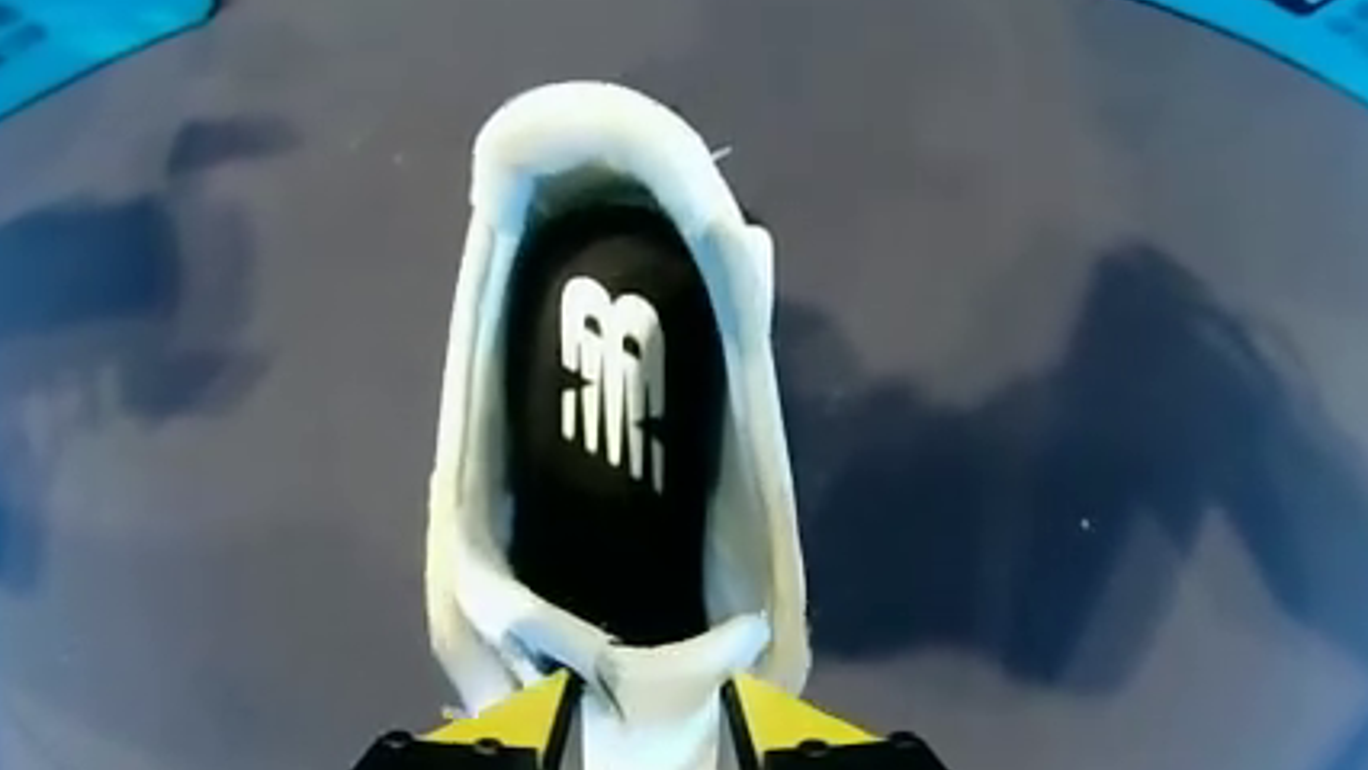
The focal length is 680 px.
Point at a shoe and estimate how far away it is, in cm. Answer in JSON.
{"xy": [611, 489], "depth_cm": 19.0}
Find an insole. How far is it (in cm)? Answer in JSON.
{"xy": [618, 380], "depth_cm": 18.8}
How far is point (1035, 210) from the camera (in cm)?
22.2
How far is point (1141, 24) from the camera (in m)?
0.213
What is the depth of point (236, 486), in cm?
23.8
